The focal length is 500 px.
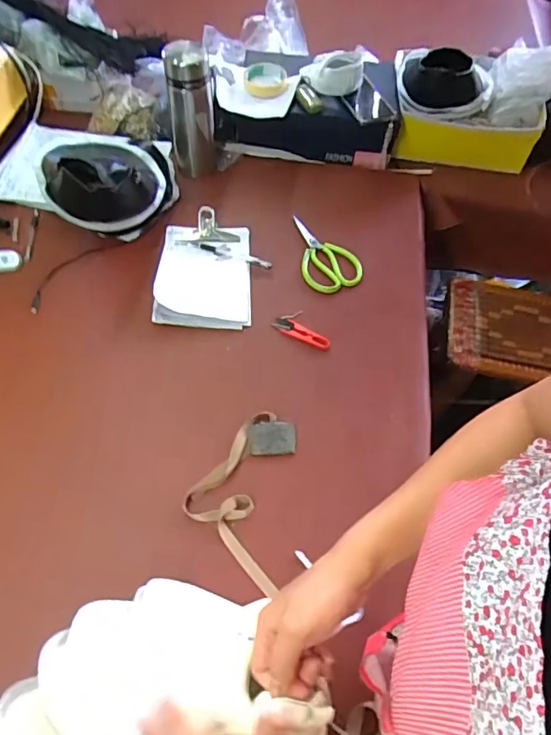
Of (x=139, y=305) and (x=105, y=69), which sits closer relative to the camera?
(x=139, y=305)

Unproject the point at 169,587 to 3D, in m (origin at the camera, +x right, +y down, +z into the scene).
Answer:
(-0.121, 0.251, 0.572)

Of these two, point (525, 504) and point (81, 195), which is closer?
point (525, 504)

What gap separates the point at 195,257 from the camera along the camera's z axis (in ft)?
2.895

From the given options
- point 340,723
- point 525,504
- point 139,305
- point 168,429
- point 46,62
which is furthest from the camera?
point 46,62

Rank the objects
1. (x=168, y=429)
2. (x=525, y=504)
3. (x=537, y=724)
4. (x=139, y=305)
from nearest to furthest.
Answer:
(x=537, y=724), (x=525, y=504), (x=168, y=429), (x=139, y=305)

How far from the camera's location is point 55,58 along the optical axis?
0.999 meters

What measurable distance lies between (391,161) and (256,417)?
0.628 meters

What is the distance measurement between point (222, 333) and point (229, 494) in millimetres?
270

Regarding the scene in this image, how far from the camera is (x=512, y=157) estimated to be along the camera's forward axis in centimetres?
98.4

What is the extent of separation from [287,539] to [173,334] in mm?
369

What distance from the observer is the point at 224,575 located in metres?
0.641

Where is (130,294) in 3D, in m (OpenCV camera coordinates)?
(-0.255, -0.128, 0.876)

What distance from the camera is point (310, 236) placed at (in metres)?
0.908

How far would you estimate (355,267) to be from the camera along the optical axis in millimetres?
869

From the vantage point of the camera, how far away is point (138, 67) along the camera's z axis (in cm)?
113.3

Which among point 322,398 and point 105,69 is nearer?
point 322,398

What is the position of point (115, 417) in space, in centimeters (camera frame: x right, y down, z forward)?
(-23.4, 7.3, 73.3)

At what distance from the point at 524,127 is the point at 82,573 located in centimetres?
106.9

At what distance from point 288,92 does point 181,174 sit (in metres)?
0.262

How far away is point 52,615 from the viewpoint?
655 millimetres

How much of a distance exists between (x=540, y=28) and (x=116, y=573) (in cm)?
174.9

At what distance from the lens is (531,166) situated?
1.000 meters
